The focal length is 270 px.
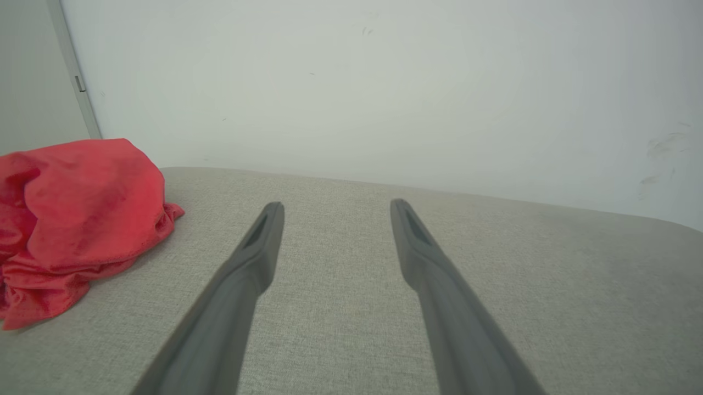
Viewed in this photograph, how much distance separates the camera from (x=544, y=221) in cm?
41.8

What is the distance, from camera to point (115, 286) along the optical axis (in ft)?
0.791

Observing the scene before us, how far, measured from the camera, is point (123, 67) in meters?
0.596

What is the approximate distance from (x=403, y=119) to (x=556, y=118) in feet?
1.132

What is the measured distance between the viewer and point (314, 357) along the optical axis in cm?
20.3

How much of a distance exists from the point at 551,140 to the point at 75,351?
0.838 meters

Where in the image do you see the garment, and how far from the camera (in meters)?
[83, 219], 0.229 meters

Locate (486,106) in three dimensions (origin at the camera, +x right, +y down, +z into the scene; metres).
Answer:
(0.303, -0.184, 0.590)

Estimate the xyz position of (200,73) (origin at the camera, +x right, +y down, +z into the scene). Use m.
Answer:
(-0.337, -0.260, 0.595)

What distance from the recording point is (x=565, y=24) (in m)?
0.512

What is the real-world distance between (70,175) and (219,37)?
0.444m

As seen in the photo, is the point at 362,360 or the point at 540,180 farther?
the point at 540,180

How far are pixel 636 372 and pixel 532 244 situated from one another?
0.169 meters

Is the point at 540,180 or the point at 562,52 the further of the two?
the point at 540,180

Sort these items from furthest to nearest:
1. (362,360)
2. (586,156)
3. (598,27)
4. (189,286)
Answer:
1. (586,156)
2. (598,27)
3. (189,286)
4. (362,360)

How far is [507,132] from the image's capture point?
0.615 m

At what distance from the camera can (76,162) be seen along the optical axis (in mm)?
260

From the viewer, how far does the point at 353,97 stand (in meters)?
0.600
